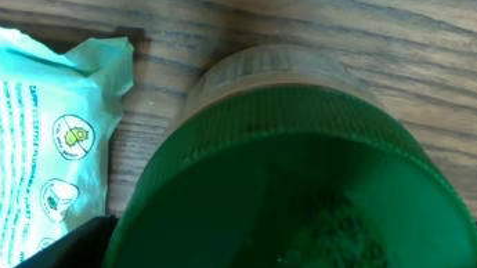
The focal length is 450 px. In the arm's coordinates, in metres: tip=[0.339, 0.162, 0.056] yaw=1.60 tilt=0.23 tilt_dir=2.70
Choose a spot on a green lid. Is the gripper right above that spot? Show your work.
Green lid: pixel (296, 225)
Going straight down, the gripper lands at: (293, 242)
Gap right in the image: about -0.002 m
Gap up in the image: about 0.018 m
Image right, in the arm's axes = (cos(yaw), sin(yaw)) = (cos(1.60), sin(1.60)) = (-0.029, 1.000)
Image up, in the arm's axes = (-sin(yaw), cos(yaw)) = (-1.000, -0.029)
Move = gap right * image right + gap up * image up = -0.002 * (-0.029, 1.000) + 0.018 * (-1.000, -0.029) = (-0.018, -0.003) m
Goal = tip + move = (0.339, 0.162) + (-0.018, -0.003) = (0.321, 0.159) m
Length of the move = sqrt((-0.018)^2 + (-0.003)^2) = 0.018 m
Lined up (within 0.02 m)? 0.018 < 0.02, so yes
